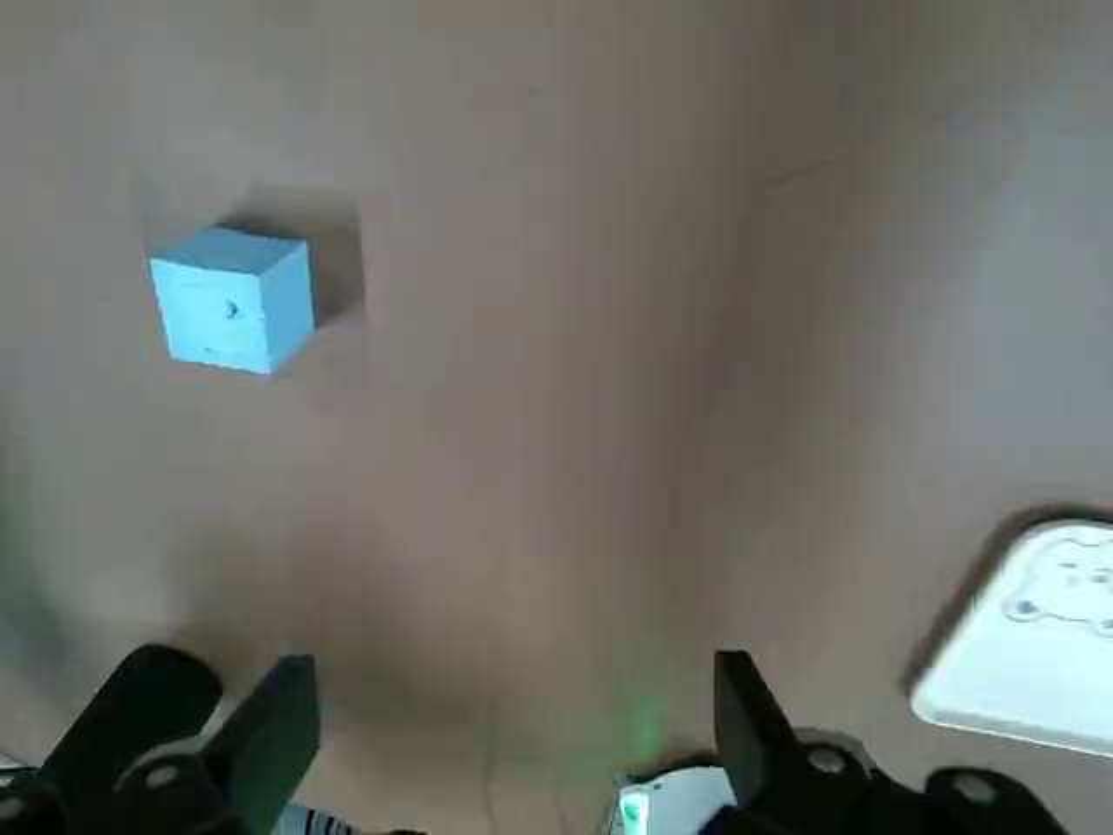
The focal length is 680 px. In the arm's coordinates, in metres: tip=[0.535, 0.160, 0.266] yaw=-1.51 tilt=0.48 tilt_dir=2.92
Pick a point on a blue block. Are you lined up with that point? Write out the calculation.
Blue block: at (233, 291)
Going straight down, the gripper lands at: (610, 264)
Error right in the image ≈ -0.197 m
Error up in the image ≈ -0.003 m
Image right, in the arm's axes = (cos(yaw), sin(yaw)) = (cos(-1.51), sin(-1.51)) = (0.061, -0.998)
Image up, in the arm's axes = (-sin(yaw), cos(yaw)) = (0.998, 0.061)
Move = error right * image right + error up * image up = -0.197 * (0.061, -0.998) + (-0.003) * (0.998, 0.061) = (-0.015, 0.196) m
Target = tip + move = (0.535, 0.160) + (-0.015, 0.196) = (0.520, 0.356) m
Length of the move = sqrt((-0.015)^2 + 0.196^2) = 0.197 m
Lined up (within 0.02 m)? 0.197 >= 0.02, so no
